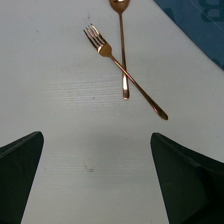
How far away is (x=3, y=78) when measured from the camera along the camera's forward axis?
0.323 meters

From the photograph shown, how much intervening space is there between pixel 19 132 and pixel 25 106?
0.048 m

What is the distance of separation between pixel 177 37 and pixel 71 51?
0.191m

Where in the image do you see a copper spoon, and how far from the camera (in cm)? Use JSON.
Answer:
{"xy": [122, 46], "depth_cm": 32.4}

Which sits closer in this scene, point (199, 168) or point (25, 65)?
point (199, 168)

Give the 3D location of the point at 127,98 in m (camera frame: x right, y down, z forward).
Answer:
(0.027, -0.024, 0.325)

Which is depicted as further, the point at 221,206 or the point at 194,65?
the point at 194,65

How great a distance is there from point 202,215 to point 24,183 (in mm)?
100

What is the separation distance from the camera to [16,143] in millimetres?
109

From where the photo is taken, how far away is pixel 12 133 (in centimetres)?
32.2

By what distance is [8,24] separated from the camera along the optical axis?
0.323 m

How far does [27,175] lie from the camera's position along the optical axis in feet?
0.382

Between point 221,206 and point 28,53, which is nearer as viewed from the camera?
point 221,206

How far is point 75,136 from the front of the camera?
32.4 cm

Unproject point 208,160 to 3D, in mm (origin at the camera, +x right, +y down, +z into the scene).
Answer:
(46, 23, 88)

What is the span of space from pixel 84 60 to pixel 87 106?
8.2cm

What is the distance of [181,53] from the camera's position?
0.327m

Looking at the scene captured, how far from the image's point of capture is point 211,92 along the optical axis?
1.076 ft
